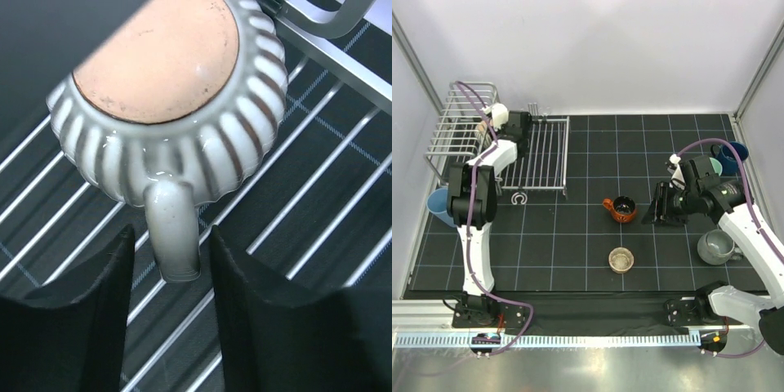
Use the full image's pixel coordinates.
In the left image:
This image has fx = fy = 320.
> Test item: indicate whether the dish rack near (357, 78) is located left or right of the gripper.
right
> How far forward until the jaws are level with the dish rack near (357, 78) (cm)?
7.1 centimeters
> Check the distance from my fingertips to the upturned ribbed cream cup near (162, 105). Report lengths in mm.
69 millimeters
